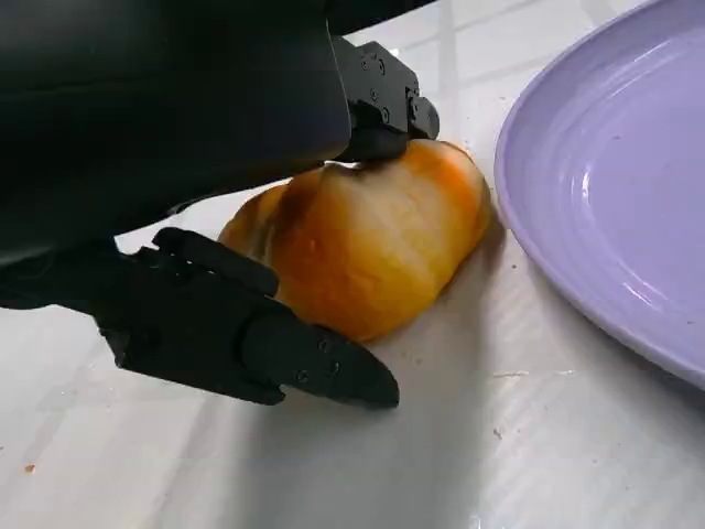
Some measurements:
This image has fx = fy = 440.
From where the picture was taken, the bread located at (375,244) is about 12.6 cm away.
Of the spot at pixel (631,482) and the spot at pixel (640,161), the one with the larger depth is the spot at pixel (640,161).
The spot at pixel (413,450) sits 12.1 cm from the camera.
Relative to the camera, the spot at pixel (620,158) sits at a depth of 14.9 cm.
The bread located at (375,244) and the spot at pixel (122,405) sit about 13.7 cm from each other.
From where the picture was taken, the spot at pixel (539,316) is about 13.4 cm away.
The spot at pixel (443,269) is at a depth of 14.0 cm.
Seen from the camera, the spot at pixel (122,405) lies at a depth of 18.4 cm.
